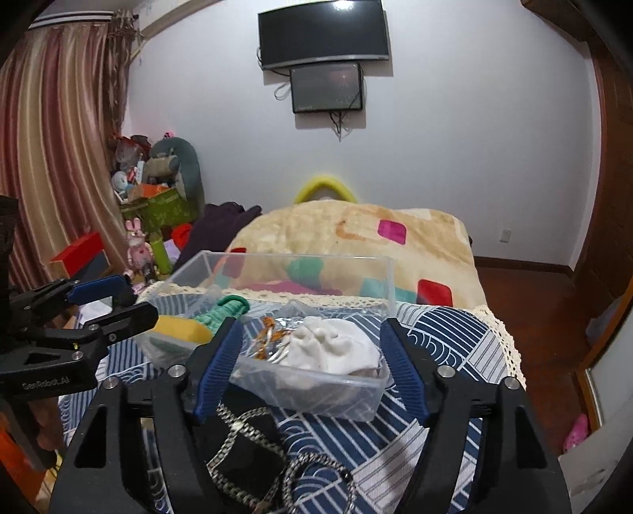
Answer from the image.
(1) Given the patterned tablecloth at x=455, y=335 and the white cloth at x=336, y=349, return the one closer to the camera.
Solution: the white cloth
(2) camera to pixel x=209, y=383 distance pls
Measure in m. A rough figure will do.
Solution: 0.07 m
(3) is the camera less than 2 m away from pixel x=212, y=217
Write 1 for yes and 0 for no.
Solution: 1
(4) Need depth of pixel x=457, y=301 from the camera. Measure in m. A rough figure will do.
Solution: 0.45 m
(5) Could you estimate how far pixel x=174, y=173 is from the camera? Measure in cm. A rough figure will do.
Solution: 144 cm
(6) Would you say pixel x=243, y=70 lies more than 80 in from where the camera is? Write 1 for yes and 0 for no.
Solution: 0
